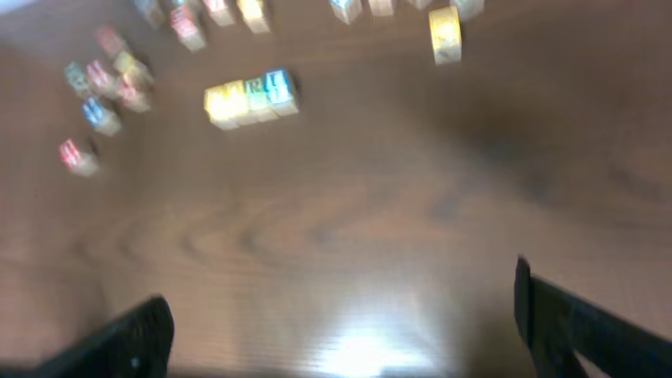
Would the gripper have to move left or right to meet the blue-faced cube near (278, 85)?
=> Hmm, left.
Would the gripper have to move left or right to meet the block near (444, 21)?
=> Hmm, right.
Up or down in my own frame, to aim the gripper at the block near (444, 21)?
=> It's up.
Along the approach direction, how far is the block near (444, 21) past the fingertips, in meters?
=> I'd say 0.358 m.
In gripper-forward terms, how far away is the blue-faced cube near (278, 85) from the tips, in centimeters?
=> Looks like 38.1 cm.
